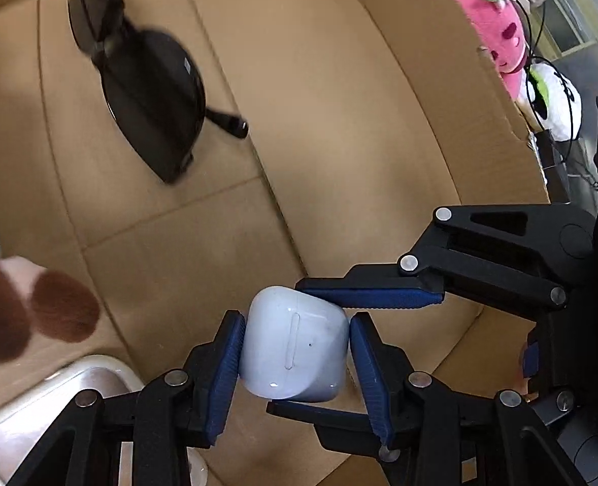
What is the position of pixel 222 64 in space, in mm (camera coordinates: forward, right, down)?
(145, -41, -96)

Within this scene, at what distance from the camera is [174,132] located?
0.108 meters

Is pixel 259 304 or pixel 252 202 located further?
pixel 252 202

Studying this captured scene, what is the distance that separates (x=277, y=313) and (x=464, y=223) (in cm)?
8.0

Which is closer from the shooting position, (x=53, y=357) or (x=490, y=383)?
(x=53, y=357)

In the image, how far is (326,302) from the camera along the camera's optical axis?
0.381ft

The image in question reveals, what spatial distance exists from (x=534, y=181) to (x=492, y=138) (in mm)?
46

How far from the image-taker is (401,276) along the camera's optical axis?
0.362ft

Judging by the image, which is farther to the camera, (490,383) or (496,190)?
(496,190)

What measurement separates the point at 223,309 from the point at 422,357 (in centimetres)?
13.8

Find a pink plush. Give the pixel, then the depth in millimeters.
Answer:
(498, 34), 258 millimeters

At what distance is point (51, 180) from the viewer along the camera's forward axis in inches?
3.82

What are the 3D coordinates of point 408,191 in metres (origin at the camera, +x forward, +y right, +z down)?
(0.201, 0.075, -0.035)

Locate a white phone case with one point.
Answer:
(22, 436)

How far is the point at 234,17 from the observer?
0.500 feet

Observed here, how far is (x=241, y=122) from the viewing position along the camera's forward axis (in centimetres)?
14.3

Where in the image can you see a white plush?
(554,99)

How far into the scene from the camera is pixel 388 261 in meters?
0.182

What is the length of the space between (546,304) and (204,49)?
196 mm

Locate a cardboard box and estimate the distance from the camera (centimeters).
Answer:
[300, 54], 17.3 centimeters

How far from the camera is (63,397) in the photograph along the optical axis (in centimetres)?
8.0
